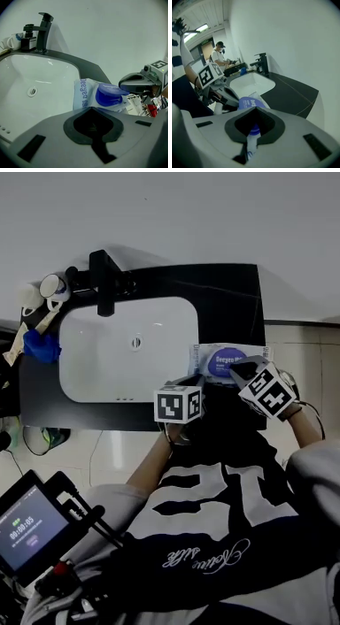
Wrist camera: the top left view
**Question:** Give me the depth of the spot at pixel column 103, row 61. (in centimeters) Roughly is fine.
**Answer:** Depth: 36 cm.

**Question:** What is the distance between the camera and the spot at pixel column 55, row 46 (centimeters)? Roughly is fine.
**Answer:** Roughly 23 cm from the viewpoint.

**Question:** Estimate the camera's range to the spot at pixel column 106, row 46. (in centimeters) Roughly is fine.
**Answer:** It's roughly 27 cm from the lens.

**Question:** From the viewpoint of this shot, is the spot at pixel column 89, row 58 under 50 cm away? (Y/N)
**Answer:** Y.

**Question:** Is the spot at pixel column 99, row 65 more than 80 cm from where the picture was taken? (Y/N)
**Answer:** N.

